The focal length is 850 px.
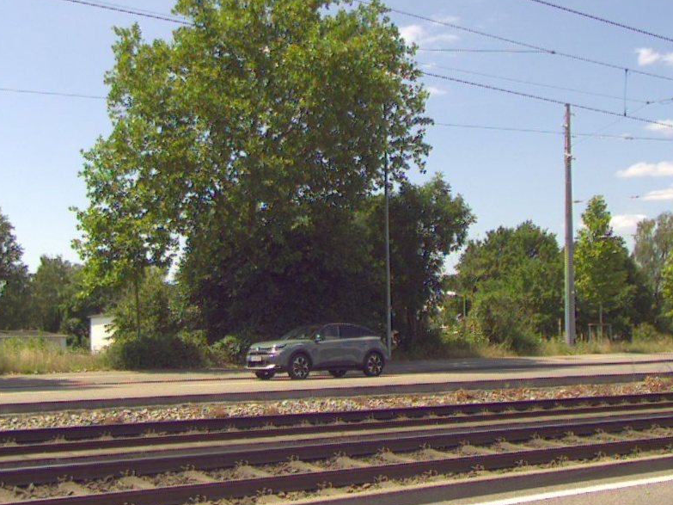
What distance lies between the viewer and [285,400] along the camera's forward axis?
14.3 metres

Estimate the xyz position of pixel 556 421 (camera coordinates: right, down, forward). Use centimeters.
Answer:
(307, 232, 1234)

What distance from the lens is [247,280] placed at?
30.8 metres

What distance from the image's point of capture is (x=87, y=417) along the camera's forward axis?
12004 mm

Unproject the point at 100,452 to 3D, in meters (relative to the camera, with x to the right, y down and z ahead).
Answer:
(-2.54, 2.05, 8.75)

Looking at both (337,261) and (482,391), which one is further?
(337,261)

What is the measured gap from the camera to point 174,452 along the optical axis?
28.4 feet

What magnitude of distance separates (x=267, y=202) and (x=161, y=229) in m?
6.16

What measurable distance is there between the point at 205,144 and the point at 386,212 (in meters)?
8.91

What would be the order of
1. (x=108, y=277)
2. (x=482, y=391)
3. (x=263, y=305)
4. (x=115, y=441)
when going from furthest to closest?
1. (x=263, y=305)
2. (x=108, y=277)
3. (x=482, y=391)
4. (x=115, y=441)

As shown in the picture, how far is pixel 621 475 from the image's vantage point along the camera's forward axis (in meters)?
7.88

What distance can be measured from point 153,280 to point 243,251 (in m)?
5.53

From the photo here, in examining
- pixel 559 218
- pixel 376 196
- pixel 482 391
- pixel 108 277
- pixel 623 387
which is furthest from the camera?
pixel 559 218

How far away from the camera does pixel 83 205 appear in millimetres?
27107

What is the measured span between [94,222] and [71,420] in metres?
15.7

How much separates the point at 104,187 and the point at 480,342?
61.7ft

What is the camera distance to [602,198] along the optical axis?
4924 cm

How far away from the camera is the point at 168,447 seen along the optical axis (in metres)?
9.22

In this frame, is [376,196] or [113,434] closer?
[113,434]

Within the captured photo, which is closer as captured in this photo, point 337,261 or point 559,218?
point 337,261

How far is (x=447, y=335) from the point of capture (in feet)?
121

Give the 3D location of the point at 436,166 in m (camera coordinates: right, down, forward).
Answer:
(4.16, -3.52, 37.67)

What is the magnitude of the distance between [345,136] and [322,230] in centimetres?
440
